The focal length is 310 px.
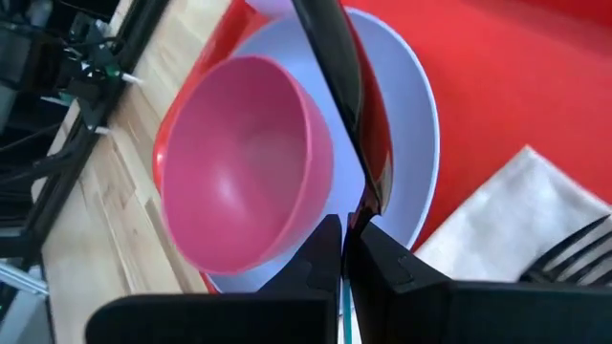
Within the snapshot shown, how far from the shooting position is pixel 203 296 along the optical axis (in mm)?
35

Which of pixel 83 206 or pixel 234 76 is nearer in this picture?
pixel 234 76

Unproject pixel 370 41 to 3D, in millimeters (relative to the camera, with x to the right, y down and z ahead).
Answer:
(44, -96, 227)

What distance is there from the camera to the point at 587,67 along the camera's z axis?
175mm

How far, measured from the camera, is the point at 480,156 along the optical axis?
0.199 m

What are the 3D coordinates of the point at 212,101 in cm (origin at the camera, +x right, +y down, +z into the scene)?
(-7.7, -5.6, 24.3)

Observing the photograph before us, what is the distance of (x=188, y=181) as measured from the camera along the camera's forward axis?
257mm

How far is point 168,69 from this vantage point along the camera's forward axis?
0.452 metres

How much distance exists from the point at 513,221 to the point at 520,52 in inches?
4.27

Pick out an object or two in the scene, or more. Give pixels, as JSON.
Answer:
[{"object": "dark glossy spoon", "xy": [352, 134]}]

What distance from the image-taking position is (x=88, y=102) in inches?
20.89

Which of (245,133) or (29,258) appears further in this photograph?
(29,258)

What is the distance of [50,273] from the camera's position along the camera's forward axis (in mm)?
578

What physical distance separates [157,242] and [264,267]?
19.8 centimetres

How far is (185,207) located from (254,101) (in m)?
0.103

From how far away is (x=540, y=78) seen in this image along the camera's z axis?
0.187 metres

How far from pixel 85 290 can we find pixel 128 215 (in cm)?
15.9

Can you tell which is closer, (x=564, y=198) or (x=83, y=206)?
(x=564, y=198)
